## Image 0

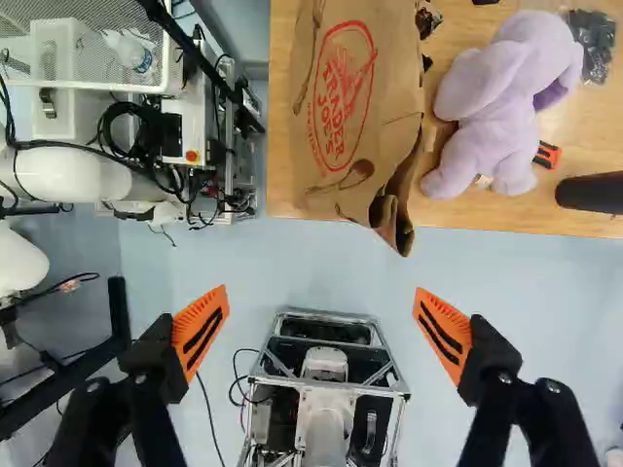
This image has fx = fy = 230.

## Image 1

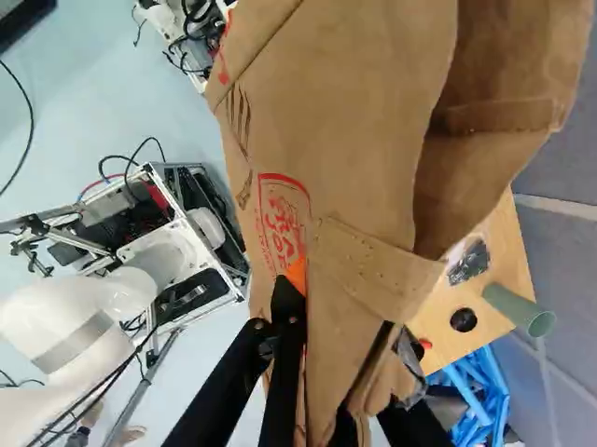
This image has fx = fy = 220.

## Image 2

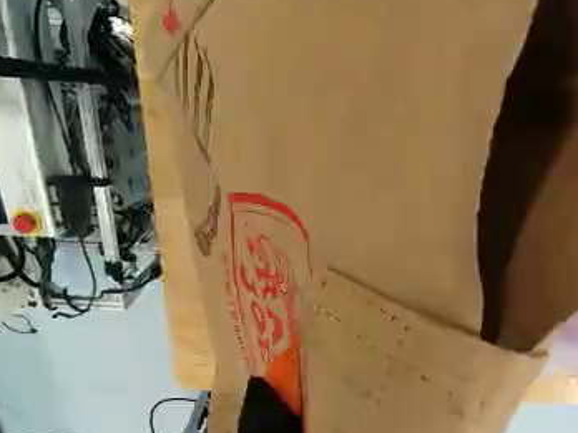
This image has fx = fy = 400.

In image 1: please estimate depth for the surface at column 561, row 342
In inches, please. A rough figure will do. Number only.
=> 35
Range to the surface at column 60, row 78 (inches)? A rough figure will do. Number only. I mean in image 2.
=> 23
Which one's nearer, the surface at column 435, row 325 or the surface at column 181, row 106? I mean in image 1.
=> surface at column 435, row 325
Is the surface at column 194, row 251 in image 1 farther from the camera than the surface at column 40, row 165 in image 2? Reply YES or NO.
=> YES.
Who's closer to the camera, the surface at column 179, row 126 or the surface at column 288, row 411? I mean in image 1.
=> surface at column 288, row 411
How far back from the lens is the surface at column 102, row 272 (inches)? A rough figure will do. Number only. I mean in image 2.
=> 31
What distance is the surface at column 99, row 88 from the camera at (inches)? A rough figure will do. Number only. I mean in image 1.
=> 41
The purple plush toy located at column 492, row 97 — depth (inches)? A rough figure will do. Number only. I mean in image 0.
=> 14
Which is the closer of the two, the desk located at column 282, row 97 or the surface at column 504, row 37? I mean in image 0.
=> surface at column 504, row 37
